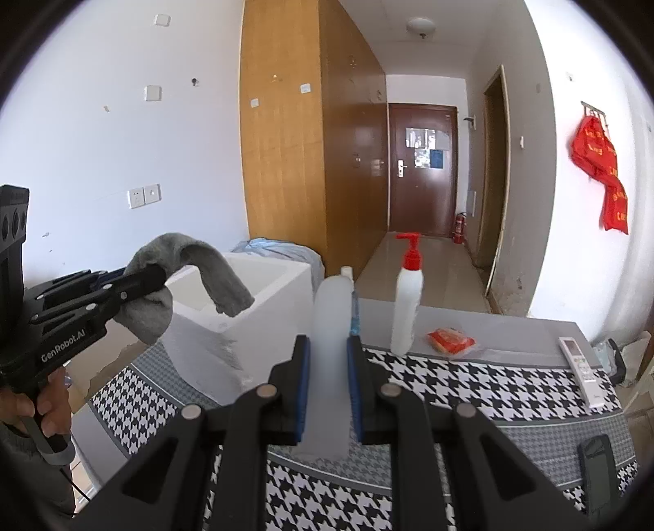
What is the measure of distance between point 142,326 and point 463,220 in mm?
3738

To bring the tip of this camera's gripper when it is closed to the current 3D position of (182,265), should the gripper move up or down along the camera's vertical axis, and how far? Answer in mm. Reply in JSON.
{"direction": "up", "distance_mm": 45}

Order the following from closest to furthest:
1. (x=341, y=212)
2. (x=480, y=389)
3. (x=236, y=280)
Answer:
(x=236, y=280), (x=480, y=389), (x=341, y=212)

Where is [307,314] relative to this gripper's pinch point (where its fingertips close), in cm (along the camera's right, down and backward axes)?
(-2.9, 1.5, -22.0)

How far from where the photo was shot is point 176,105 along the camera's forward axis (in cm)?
88.2

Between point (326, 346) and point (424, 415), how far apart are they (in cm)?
6.1

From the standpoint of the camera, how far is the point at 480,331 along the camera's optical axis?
0.421 metres

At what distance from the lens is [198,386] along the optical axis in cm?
30.5

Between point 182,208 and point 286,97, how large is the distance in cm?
87.1

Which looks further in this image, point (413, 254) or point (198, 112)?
point (198, 112)

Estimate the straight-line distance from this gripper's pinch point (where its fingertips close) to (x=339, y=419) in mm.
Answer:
42

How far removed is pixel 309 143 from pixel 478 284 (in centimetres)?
197.3

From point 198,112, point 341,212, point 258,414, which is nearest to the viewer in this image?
point 258,414

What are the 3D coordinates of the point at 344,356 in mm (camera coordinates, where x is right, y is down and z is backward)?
(8, 37, -113)

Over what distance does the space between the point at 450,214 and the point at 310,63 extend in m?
3.019

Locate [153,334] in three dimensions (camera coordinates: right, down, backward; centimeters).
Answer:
(-11.7, 3.8, -13.5)

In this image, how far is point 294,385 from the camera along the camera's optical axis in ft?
0.269

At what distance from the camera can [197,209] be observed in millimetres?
1218

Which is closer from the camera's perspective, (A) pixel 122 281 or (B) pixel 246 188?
(A) pixel 122 281

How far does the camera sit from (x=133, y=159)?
2.544 ft

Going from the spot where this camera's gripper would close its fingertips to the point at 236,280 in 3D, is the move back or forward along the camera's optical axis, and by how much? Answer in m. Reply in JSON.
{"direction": "forward", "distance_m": 0.044}

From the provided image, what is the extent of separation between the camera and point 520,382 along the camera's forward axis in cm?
28.8

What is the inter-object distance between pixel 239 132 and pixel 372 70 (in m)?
1.852

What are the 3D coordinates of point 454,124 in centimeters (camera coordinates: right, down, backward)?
(181.4, -219.4, -274.4)

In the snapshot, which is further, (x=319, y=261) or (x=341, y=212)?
(x=341, y=212)

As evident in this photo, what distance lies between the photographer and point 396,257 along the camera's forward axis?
9.222 ft

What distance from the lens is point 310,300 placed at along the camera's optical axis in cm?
35.4
